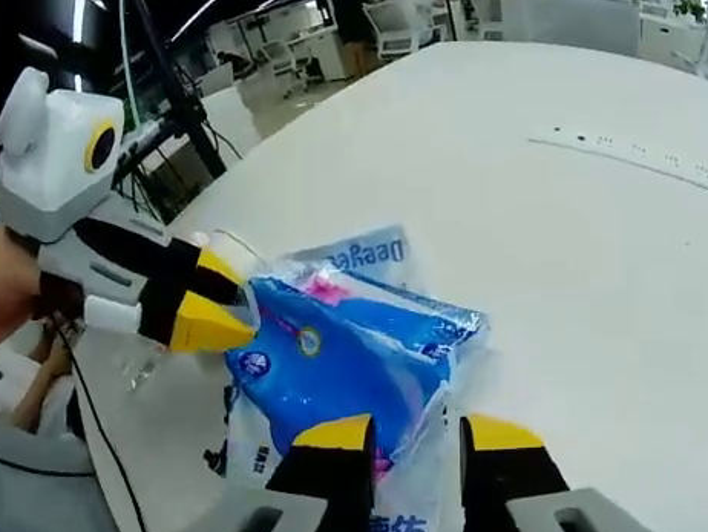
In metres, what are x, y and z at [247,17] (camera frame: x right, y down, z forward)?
(-2.038, -4.144, 4.073)

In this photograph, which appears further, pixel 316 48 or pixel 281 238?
pixel 316 48

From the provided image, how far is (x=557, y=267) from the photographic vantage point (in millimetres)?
188

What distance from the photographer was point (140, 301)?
140mm

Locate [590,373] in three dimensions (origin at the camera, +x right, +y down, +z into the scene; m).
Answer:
(0.127, 0.060, 0.135)

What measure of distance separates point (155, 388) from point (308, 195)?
0.854 feet

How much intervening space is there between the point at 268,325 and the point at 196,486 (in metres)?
0.136

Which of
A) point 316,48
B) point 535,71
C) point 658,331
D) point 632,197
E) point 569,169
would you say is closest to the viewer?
point 658,331

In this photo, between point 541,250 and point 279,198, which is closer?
point 541,250

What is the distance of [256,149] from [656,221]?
58.8cm

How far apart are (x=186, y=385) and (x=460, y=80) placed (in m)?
0.600

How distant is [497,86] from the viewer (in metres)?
0.433

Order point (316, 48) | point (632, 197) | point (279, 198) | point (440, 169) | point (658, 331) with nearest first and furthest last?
1. point (658, 331)
2. point (632, 197)
3. point (440, 169)
4. point (279, 198)
5. point (316, 48)

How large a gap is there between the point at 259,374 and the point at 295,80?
15.785 ft

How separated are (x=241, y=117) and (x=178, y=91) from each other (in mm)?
1482

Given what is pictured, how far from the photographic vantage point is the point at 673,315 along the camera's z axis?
0.418 feet

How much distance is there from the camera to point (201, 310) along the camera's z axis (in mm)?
156

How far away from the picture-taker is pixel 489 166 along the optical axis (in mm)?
287

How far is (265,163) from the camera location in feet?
1.569

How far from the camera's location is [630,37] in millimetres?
467

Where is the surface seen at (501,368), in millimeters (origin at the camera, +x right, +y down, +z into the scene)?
(81, 58, 161)

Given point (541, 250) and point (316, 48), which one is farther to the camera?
point (316, 48)

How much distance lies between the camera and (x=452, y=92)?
455mm
